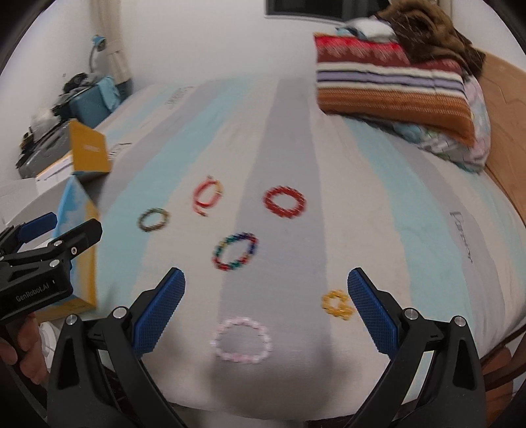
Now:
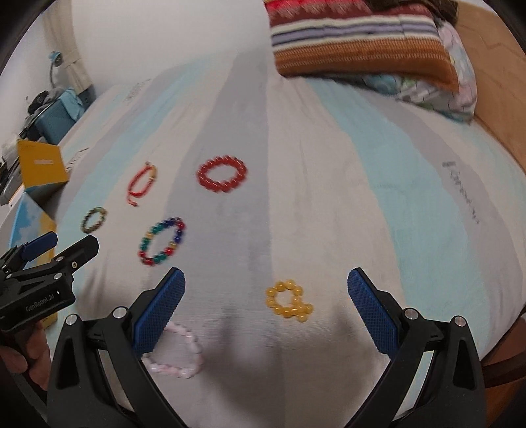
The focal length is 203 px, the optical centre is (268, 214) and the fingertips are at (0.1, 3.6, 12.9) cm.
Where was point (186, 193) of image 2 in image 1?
[254, 213]
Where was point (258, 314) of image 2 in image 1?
[316, 314]
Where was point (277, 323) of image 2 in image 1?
[329, 320]
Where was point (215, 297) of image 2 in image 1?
[283, 299]
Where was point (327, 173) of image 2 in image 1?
[365, 214]
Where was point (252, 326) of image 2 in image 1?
[311, 322]
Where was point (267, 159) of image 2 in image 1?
[320, 195]
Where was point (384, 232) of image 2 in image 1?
[403, 263]
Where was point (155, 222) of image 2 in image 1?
[228, 234]
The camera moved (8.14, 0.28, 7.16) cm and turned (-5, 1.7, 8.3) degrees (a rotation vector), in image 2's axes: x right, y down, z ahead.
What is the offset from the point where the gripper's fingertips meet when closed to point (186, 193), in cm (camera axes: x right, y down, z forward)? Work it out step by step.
In image 1: (254, 213)
Lens distortion: too large to triangulate
Depth: about 27.2 cm
Right of the camera: about -11.8 cm
Down from the camera: about -3.0 cm
From the fingertips = (right, down, depth) - fingertips = (-11.8, -3.0, 27.2) - (0.1, 3.6, 12.9) = (-11.9, -6.6, 14.3) cm
Between the fingers? no
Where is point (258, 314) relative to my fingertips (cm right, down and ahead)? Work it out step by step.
In image 1: (316, 314)
Lens distortion: too large to triangulate
Depth: about 17.5 cm
Right of the camera: about -0.9 cm
Down from the camera: about 9.5 cm
From the fingertips = (right, down, depth) - fingertips = (-0.9, 9.5, 17.5) - (0.1, 3.6, 12.9) = (-1.0, 5.9, 4.6) cm
Between the fingers? no
